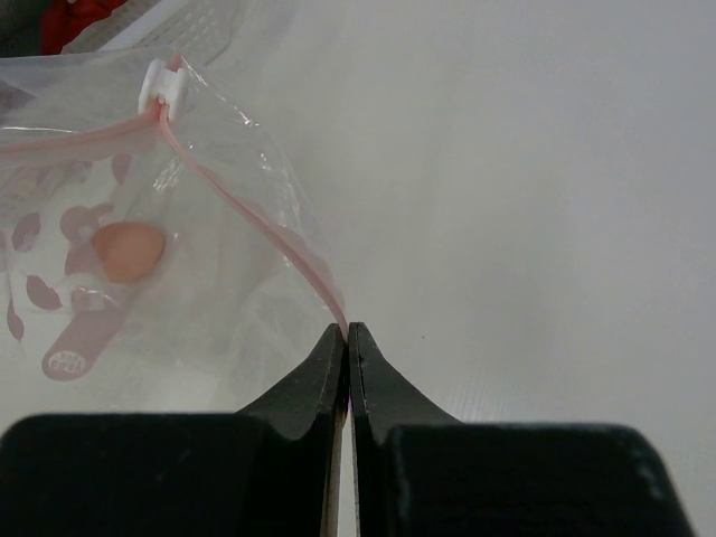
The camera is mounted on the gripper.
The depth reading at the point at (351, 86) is 41 centimetres.
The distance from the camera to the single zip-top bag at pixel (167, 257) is 35 centimetres.
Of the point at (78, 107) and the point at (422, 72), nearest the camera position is the point at (78, 107).
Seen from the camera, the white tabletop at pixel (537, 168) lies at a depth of 38 centimetres.
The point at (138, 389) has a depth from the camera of 34 centimetres.
